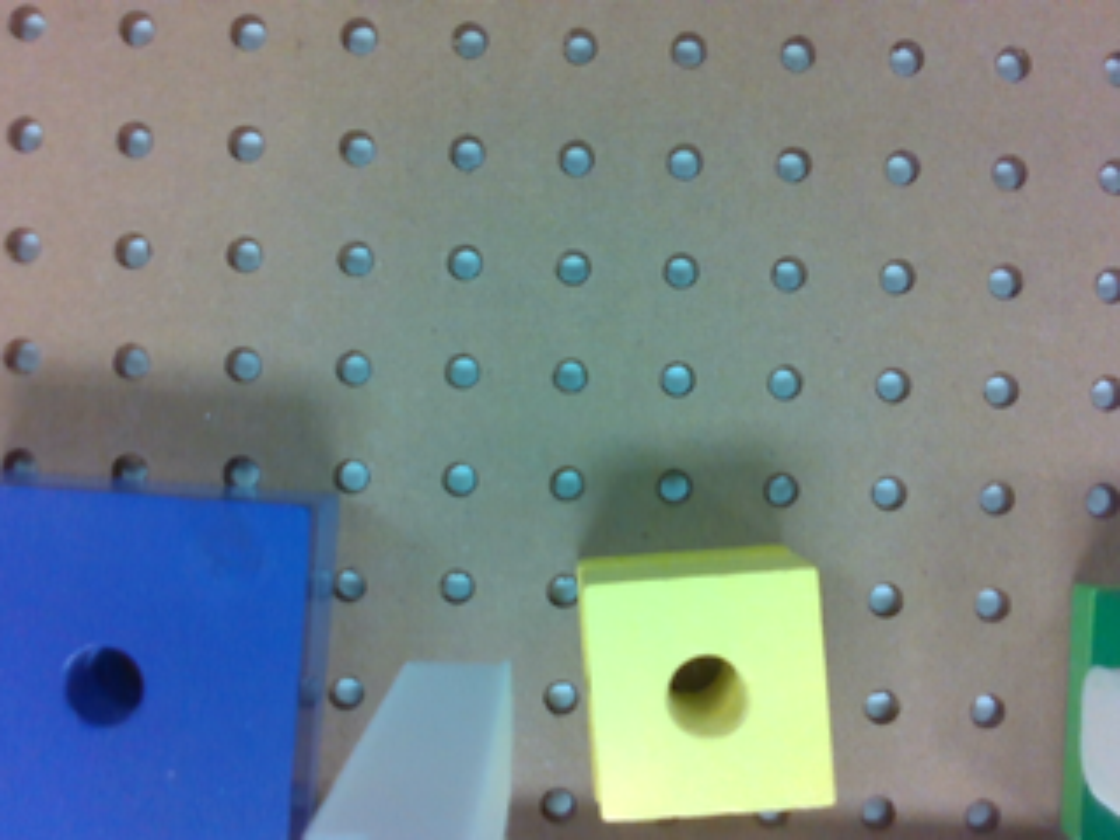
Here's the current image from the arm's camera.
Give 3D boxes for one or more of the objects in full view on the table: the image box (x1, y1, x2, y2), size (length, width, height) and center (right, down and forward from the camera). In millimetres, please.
yellow block: [578, 546, 836, 822], [51, 50, 32], [30, 56, 239] mm

